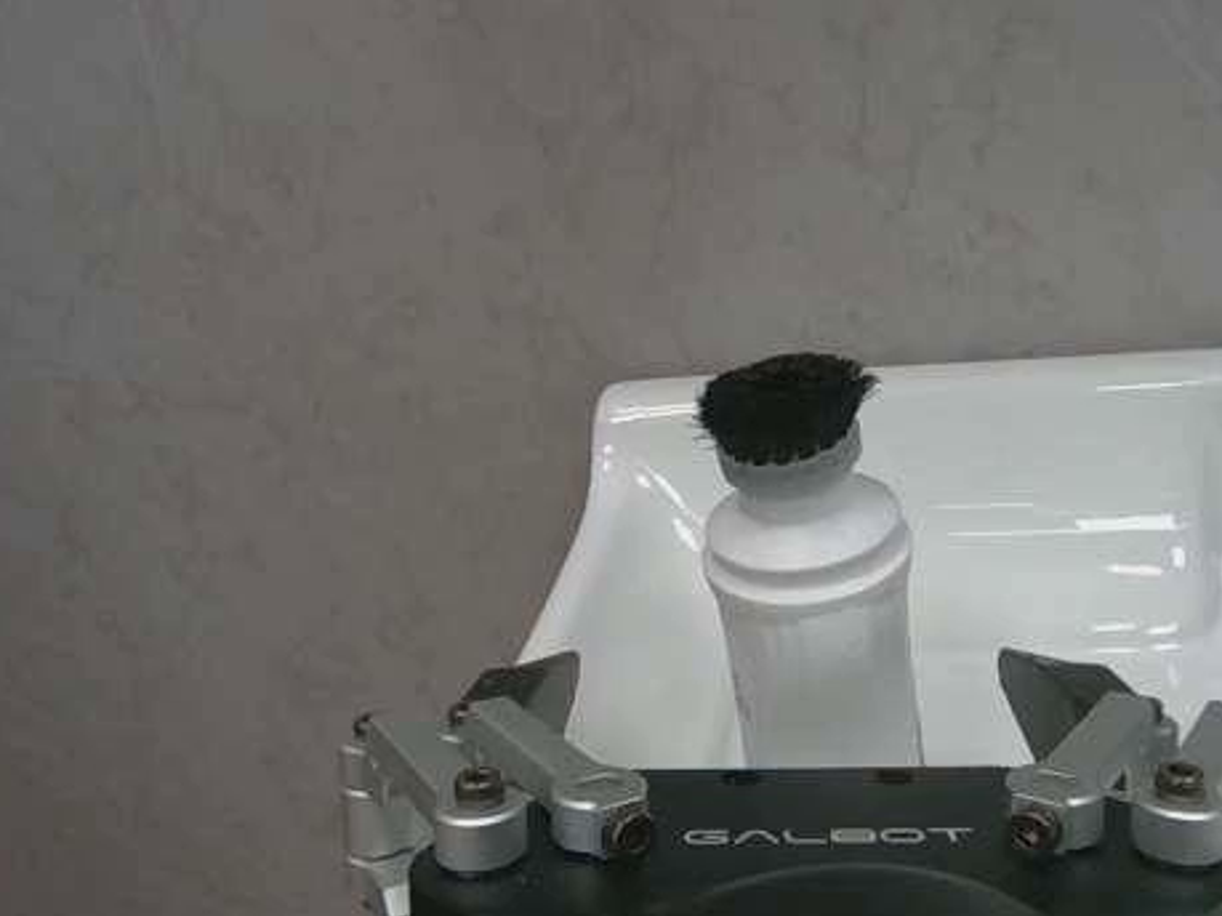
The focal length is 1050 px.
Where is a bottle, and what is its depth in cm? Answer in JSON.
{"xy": [808, 544], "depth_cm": 17.8}
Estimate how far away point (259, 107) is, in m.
0.375
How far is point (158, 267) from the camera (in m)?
0.408
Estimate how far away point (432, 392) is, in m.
0.419
